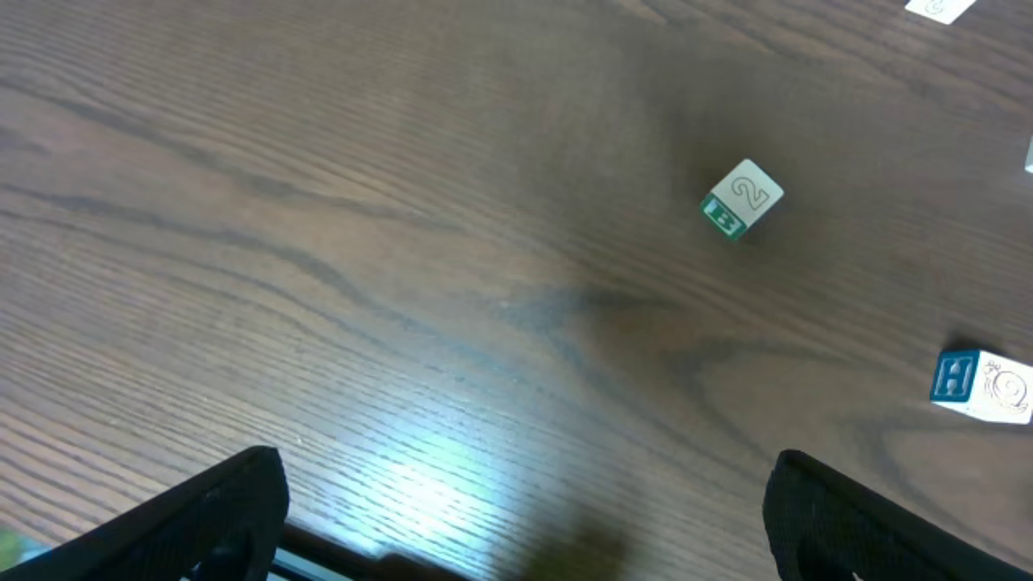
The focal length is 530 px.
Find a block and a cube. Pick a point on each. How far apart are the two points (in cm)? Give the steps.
Block: at (980, 381), depth: about 26.9 cm
Cube: at (748, 192), depth: about 29.5 cm
Difference across the image: about 15.1 cm
Depth difference = 29.5 - 26.9 = 2.6 cm
Total distance = sqrt(difference across the image^2 + depth difference^2) = sqrt(15.1^2 + 2.6^2) = 15.3 cm
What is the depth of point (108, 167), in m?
0.36
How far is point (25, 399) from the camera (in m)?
0.33
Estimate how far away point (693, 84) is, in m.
0.34
